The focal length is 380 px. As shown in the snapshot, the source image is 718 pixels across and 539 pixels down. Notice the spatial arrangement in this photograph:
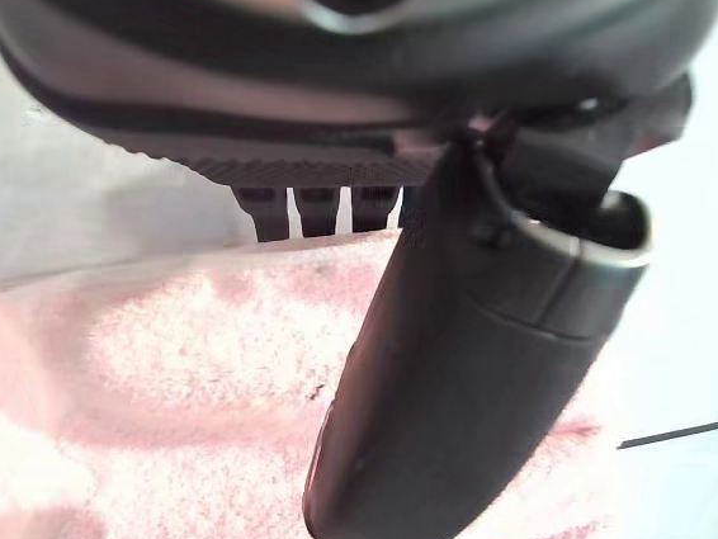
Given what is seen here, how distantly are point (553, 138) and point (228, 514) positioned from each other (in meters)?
0.182

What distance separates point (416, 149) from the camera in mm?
57

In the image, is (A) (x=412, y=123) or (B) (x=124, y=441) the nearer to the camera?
(A) (x=412, y=123)

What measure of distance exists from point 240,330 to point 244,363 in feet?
0.043

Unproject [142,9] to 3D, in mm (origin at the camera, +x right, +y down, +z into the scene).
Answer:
(-24, -29, 43)

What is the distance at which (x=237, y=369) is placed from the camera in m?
0.149

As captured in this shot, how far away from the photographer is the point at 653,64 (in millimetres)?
47

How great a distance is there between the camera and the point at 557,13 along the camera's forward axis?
42 mm

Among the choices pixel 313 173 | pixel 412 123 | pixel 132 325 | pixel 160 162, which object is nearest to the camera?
pixel 412 123

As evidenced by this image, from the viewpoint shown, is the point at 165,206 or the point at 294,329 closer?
the point at 294,329

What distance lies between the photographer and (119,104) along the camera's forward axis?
0.054m

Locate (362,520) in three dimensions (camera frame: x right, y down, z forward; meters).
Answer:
(0.001, 0.048, 0.071)

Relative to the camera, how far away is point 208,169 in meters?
0.074

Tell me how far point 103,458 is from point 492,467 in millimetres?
162

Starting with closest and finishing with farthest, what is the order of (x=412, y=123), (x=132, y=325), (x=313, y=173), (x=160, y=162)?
1. (x=412, y=123)
2. (x=313, y=173)
3. (x=132, y=325)
4. (x=160, y=162)

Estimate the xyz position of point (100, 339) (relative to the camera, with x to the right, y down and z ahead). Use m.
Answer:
(-0.101, 0.027, 0.146)

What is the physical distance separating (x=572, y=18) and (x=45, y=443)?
20.7 cm

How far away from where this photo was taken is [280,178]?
78 mm

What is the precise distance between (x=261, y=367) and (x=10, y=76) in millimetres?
168

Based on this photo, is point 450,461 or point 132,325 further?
point 132,325

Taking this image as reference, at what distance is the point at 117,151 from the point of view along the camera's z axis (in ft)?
0.575

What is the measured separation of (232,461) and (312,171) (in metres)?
0.141

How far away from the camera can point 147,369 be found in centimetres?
14.8
